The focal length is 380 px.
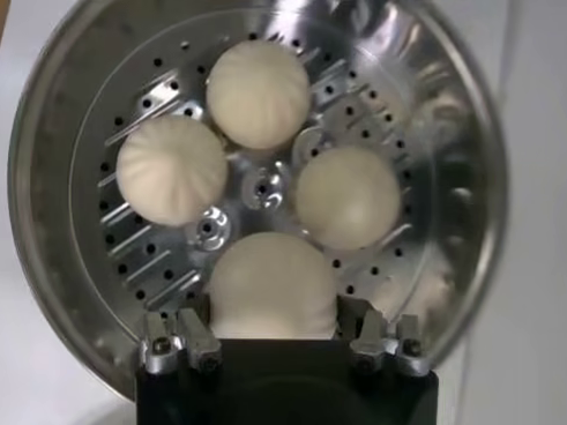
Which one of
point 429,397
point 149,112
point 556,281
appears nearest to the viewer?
point 429,397

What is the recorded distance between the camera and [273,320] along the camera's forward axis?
0.661ft

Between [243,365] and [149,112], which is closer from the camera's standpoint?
[243,365]

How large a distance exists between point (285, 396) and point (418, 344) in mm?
62

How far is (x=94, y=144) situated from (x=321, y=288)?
194mm

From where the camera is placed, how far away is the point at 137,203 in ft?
0.797

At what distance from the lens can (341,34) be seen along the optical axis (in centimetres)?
30.4

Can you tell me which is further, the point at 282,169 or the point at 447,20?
the point at 282,169

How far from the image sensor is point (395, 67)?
294mm

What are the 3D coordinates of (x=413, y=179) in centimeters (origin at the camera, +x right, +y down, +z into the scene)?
(10.3, -2.6, 30.8)

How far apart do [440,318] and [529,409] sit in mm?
346

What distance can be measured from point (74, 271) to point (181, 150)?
10.6 cm

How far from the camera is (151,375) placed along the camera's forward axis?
139mm

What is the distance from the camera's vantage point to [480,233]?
0.247m

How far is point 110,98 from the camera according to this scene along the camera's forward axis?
0.900 feet

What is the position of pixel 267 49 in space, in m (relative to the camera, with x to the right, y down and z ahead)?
(-0.012, -0.112, 0.260)

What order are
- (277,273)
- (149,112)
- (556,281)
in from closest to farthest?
(277,273) < (149,112) < (556,281)

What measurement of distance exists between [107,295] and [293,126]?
7.04 inches

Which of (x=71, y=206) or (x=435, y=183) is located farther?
(x=435, y=183)

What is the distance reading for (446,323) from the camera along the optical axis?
23.5cm

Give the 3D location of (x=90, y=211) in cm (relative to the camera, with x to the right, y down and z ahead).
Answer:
(-14.1, 0.0, 26.5)

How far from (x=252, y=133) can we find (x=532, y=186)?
410 millimetres

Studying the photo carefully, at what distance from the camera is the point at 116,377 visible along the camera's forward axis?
19.7cm
